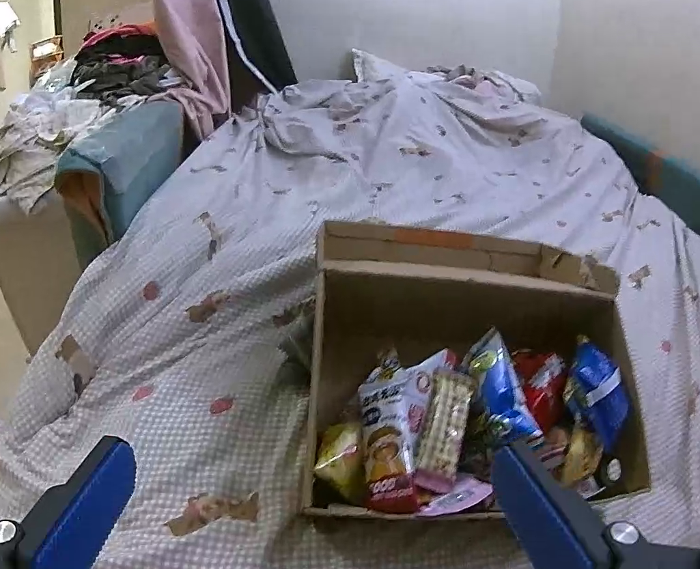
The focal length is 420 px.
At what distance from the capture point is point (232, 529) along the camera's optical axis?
270mm

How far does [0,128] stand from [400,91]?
3.465 feet

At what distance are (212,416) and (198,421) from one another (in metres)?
0.014

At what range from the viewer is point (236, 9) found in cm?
109.0

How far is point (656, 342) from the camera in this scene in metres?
0.480

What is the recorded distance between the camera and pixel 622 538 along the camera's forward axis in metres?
0.058

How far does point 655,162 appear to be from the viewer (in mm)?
1064

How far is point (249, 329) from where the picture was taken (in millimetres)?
462

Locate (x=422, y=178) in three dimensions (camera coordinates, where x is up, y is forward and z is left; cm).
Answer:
(24.5, 94.2, -16.8)

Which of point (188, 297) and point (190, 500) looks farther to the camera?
point (188, 297)

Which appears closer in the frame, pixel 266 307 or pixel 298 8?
pixel 266 307

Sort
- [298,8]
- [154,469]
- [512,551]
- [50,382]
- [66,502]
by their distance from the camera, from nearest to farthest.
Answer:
[66,502], [512,551], [154,469], [50,382], [298,8]

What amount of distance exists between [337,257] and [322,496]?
0.947 feet

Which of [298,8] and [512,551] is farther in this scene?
[298,8]

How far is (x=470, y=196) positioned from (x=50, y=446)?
0.830 meters

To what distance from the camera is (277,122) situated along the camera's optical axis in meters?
1.073

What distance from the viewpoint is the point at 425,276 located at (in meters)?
0.332

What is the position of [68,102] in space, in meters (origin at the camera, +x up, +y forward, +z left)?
(0.389, 0.658, 0.556)

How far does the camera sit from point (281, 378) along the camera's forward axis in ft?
1.341

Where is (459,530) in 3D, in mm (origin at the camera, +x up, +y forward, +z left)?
(-194, 289, -93)

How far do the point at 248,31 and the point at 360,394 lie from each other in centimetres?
126.8

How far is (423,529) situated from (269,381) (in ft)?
0.673

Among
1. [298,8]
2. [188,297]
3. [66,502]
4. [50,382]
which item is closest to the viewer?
[66,502]
